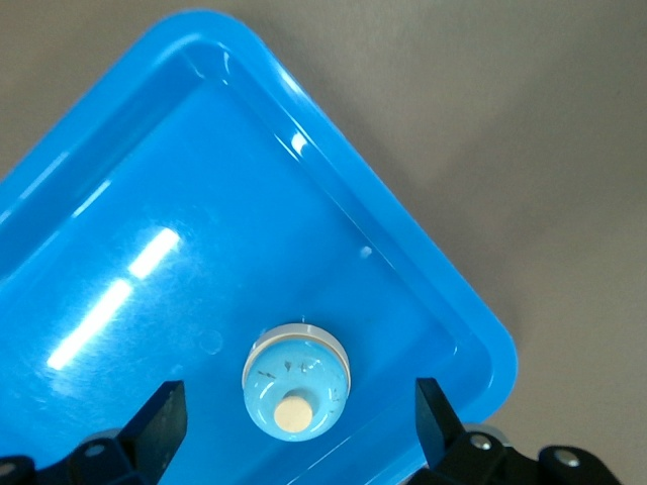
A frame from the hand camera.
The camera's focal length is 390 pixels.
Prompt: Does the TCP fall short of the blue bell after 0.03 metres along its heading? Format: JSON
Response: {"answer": true}

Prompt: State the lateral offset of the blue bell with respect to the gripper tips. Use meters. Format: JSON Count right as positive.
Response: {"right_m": -0.005}

